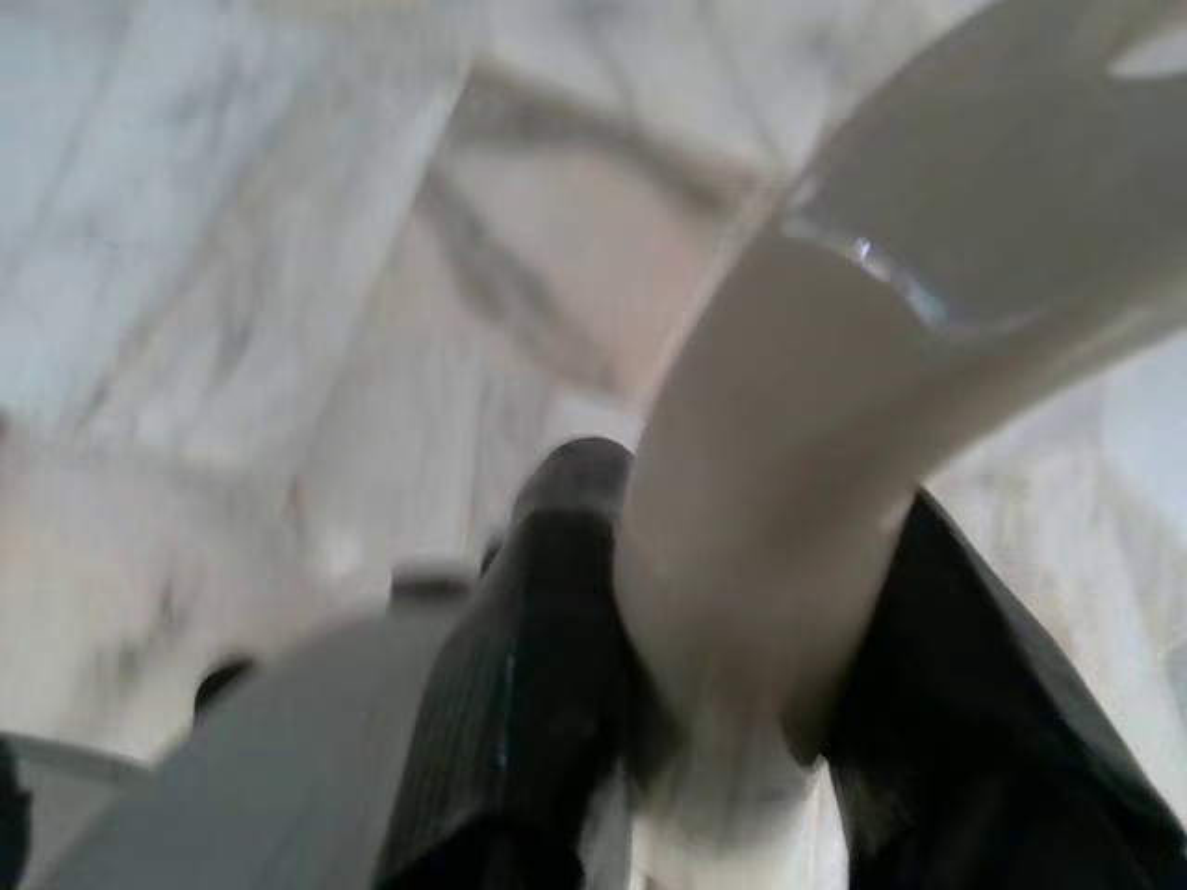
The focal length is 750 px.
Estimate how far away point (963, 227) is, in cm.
6.9
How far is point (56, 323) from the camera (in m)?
0.67
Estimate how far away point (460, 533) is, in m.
0.65
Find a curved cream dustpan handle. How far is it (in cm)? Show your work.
Pixel: (978, 245)
Edge pixels: (645, 659), (1127, 83)
Apparent size = sqrt((1127 - 645)^2 + (659 - 83)^2) = 751 px
Actual size ≈ 6.3 cm
Distance from the camera = focal length * actual size / apparent size = 750 * 6.3 / 751 = 6.3 cm
